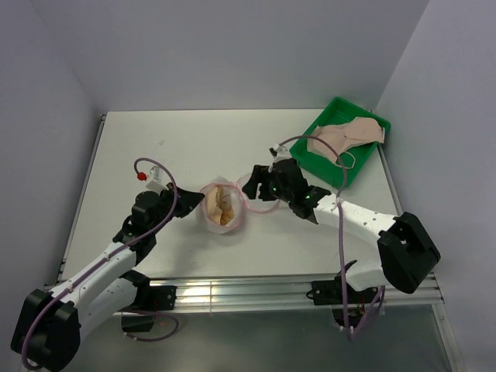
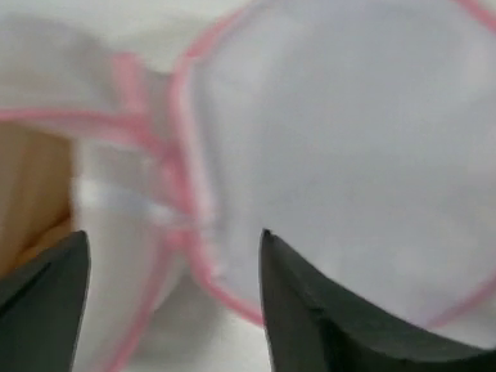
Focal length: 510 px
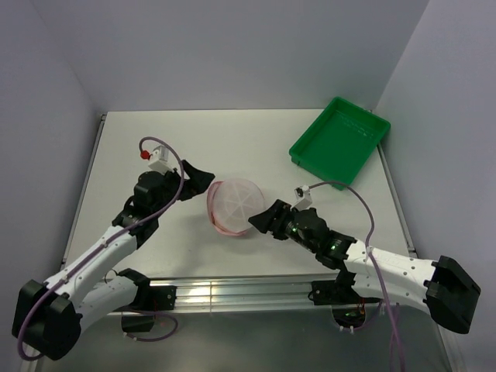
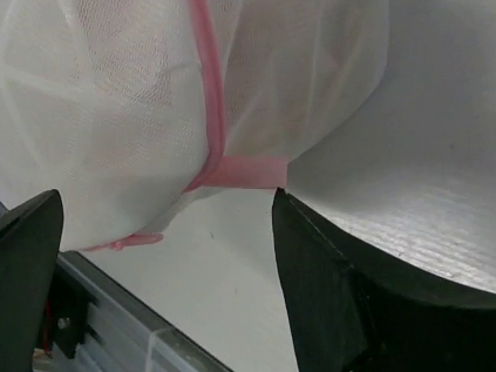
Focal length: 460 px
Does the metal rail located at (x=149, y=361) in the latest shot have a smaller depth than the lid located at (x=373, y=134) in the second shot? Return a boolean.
false

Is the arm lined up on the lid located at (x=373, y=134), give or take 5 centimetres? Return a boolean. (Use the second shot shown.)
false

